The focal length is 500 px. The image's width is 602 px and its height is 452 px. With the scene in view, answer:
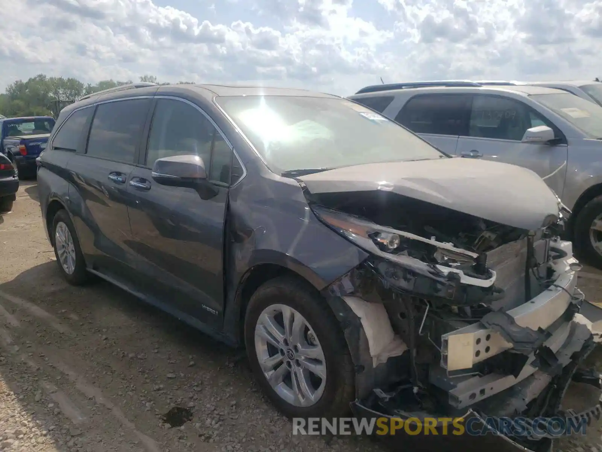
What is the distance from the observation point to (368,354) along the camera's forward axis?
7.50ft

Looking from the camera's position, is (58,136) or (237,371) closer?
(237,371)

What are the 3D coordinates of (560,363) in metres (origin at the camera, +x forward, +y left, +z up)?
(2.42, -1.26, -0.67)

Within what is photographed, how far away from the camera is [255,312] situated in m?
2.78

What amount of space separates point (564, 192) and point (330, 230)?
3.91 meters

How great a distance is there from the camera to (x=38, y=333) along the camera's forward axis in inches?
158

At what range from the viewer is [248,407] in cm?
293

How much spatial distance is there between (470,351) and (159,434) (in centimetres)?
172

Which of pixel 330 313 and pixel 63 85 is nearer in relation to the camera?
pixel 330 313

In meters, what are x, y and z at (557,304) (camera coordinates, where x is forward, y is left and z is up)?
(2.49, -1.28, -0.39)

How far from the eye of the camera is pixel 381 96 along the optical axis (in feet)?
22.9

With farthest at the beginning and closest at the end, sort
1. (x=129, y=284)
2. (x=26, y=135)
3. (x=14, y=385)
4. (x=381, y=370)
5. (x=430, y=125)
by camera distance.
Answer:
1. (x=26, y=135)
2. (x=430, y=125)
3. (x=129, y=284)
4. (x=14, y=385)
5. (x=381, y=370)

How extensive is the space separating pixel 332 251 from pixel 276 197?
1.66 ft

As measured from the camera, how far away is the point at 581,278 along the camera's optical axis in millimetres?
4887

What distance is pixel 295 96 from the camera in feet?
12.1

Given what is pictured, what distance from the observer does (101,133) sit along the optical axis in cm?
438

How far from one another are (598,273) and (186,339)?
4084 millimetres

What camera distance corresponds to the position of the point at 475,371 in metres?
2.22

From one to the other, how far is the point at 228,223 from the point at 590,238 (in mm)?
4106

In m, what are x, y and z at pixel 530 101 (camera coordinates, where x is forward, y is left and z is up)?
(5.64, -2.59, 1.40)

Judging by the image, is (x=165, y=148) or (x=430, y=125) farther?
(x=430, y=125)

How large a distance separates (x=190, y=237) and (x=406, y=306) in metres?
1.50

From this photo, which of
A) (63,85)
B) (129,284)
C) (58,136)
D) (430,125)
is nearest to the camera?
(129,284)
